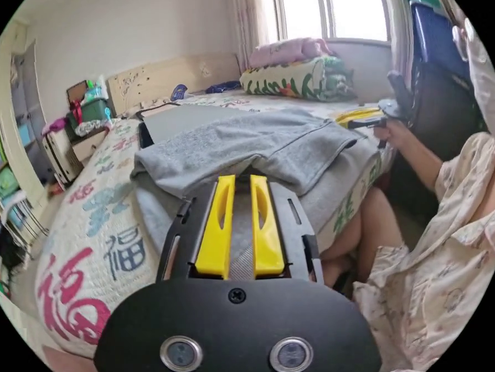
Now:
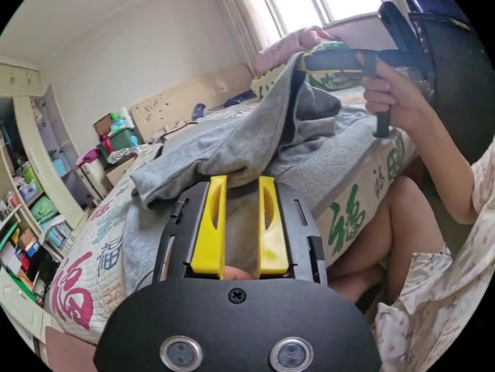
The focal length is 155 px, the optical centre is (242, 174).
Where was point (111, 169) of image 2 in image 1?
[78, 142]
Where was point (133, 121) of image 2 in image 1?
[108, 92]
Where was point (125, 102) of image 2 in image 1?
[104, 70]
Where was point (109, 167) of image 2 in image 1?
[76, 139]
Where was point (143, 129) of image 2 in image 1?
[118, 102]
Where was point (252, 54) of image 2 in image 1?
[245, 46]
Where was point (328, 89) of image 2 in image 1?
[318, 100]
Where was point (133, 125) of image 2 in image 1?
[107, 96]
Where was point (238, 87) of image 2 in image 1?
[223, 75]
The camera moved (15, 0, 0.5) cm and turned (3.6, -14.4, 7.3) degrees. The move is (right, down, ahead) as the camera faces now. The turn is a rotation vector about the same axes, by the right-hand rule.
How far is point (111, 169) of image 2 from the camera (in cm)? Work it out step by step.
Match in image 1: (78, 142)
Lens distortion: too large to triangulate
Estimated depth ≈ 167.3 cm
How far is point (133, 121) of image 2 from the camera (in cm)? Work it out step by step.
Match in image 1: (108, 92)
Lens distortion: too large to triangulate
Estimated depth ≈ 211.0 cm
